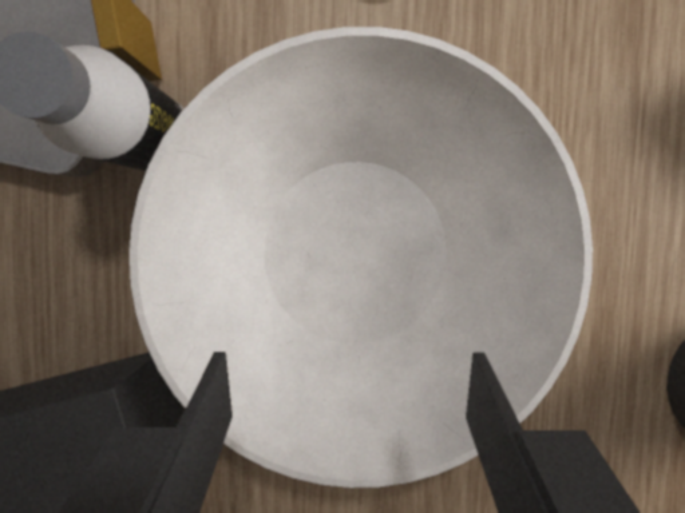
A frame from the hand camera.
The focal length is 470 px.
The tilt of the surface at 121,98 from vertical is 23 degrees.
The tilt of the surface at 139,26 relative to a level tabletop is 90 degrees.
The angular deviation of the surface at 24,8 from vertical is 90 degrees.
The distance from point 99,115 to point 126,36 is 7.4 centimetres.
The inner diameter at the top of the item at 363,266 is 21.1 centimetres.
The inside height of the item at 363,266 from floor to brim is 7.5 centimetres.
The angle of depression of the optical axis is 85 degrees.
